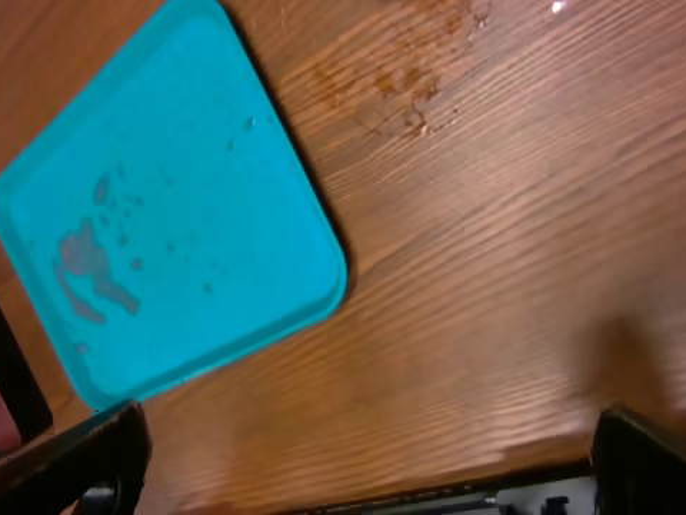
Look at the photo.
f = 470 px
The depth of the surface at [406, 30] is 33.1 cm.
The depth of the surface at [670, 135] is 27.0 cm.
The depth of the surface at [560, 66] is 29.0 cm.
